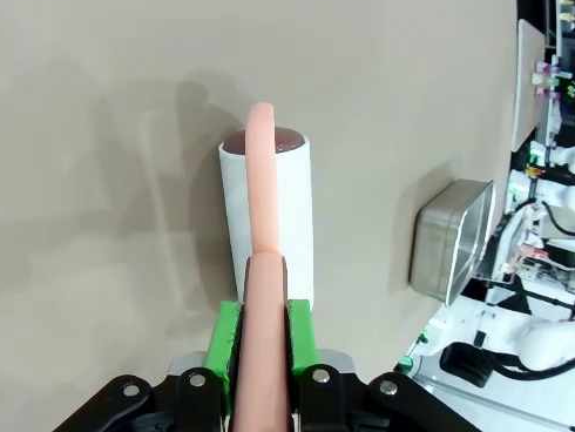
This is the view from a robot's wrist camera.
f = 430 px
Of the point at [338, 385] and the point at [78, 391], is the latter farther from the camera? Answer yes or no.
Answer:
Yes
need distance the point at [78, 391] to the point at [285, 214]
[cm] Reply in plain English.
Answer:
From the point at [78, 391] to the point at [285, 214] it is 13 cm.
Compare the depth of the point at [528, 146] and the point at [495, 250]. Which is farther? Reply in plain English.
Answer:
Seen from the camera, of the point at [528, 146] and the point at [495, 250] the further one is the point at [528, 146].
